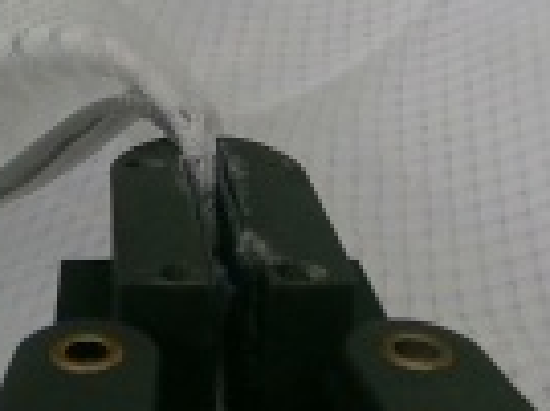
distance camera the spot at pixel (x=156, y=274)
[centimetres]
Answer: About 8.2 centimetres.
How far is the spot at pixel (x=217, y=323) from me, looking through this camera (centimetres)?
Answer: Around 8.4 centimetres.
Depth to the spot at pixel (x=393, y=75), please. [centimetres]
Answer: About 25.5 centimetres.
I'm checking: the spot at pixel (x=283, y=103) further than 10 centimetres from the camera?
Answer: yes
